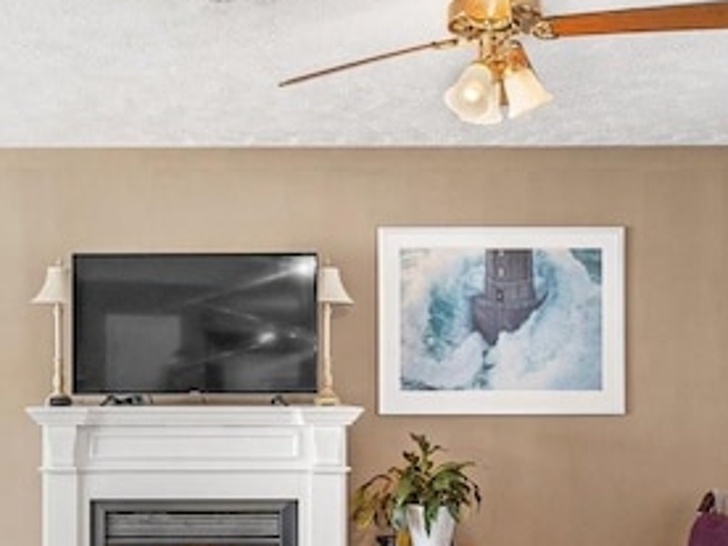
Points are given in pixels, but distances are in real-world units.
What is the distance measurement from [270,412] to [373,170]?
1326 millimetres

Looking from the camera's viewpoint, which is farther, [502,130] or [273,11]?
[502,130]

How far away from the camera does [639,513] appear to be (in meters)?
5.58

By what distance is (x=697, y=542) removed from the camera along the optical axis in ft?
17.1

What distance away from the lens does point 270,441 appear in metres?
5.01

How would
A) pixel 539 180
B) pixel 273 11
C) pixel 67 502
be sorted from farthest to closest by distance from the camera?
1. pixel 539 180
2. pixel 67 502
3. pixel 273 11

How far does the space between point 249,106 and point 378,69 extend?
2.18 feet

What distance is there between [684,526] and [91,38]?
3.69 m

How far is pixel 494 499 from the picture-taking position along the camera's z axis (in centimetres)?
548

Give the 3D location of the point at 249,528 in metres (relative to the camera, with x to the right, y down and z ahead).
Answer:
(-0.51, 1.15, 4.96)

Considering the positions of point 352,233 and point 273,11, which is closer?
point 273,11

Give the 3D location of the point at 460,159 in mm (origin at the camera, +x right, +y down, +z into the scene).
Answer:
(445, -536, 5605)

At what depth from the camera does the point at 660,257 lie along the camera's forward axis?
5722 millimetres

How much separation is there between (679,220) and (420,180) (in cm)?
126

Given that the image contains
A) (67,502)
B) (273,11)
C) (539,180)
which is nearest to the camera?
(273,11)

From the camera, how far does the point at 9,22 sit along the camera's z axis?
348cm

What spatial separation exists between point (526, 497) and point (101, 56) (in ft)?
9.72

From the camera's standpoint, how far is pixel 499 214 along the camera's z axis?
561cm

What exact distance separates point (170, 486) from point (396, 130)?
1.90 metres

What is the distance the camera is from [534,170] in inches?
223

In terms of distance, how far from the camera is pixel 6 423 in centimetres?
516

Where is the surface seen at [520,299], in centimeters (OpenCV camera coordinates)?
(73, 13, 557)

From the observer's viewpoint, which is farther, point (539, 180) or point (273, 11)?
point (539, 180)
